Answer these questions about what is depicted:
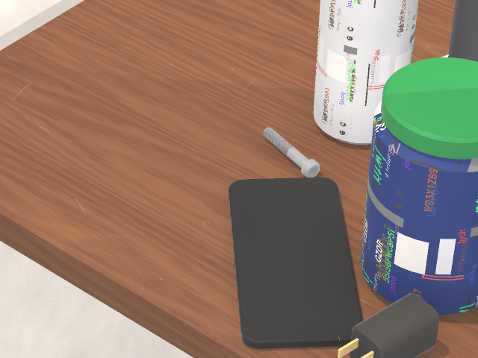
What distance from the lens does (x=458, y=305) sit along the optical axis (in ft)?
2.85

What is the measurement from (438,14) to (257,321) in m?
0.38

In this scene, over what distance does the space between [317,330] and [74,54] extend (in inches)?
13.50

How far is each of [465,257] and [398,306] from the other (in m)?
0.05

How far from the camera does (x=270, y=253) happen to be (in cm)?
90.7

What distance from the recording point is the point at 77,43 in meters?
1.10

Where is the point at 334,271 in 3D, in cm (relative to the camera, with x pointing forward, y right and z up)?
(89.5, 5.9, -5.8)

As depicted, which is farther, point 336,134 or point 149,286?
point 336,134

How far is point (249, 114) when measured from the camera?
103.4 centimetres

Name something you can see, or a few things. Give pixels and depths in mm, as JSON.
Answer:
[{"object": "phone", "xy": [292, 263], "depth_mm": 900}]

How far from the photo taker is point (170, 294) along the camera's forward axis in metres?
0.89

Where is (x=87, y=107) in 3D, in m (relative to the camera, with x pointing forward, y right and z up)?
(1.037, -0.109, 0.051)

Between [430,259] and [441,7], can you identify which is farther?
[441,7]

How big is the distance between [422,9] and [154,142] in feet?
0.89

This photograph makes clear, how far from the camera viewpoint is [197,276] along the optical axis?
2.959 ft

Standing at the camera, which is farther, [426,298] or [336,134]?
[336,134]

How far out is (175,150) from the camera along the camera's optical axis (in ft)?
3.28

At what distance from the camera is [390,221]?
0.84m
